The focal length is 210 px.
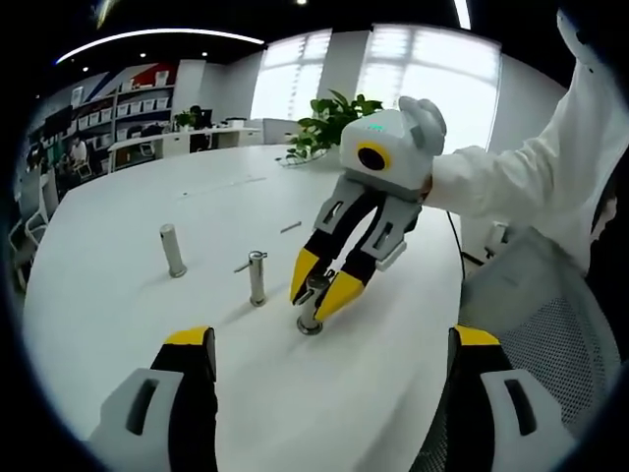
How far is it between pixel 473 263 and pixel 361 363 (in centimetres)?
248.3

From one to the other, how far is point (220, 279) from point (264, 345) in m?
0.104

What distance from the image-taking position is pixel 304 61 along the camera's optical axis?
2.435 meters

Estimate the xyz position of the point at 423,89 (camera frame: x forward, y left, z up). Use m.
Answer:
(1.759, -1.097, 1.740)

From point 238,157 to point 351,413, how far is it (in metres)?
0.953

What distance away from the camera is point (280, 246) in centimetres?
31.2

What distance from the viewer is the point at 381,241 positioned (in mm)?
171

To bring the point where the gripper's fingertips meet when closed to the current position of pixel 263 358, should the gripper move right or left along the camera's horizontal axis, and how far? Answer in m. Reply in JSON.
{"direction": "left", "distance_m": 0.061}

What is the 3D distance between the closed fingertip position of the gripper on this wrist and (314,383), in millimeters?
73

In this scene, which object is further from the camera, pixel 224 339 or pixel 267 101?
pixel 267 101

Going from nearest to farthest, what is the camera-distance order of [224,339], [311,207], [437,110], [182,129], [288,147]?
[437,110], [224,339], [311,207], [288,147], [182,129]

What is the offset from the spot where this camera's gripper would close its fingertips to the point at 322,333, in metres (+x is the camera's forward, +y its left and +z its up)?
(0.081, 0.009, -0.036)

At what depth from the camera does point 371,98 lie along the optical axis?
7.042 feet

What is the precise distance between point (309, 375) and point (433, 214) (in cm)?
62.7

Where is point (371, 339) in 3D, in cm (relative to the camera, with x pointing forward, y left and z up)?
(19.8, -4.6, -10.4)

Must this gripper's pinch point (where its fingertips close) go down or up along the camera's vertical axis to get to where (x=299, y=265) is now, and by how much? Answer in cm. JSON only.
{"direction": "up", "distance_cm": 3.6}

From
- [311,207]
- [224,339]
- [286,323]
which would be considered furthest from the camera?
[311,207]

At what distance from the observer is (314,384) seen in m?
0.147

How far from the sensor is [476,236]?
6.404 ft

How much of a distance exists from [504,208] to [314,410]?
324mm

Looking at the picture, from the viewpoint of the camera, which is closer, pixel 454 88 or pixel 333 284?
pixel 333 284

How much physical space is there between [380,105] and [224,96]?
499.6 cm

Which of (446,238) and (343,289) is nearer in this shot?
(343,289)

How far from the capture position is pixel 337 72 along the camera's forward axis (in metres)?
2.172

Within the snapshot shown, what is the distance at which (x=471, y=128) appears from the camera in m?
1.640

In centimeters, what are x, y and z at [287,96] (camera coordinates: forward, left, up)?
(285.6, 68.2, 241.4)

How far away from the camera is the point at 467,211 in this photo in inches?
8.70
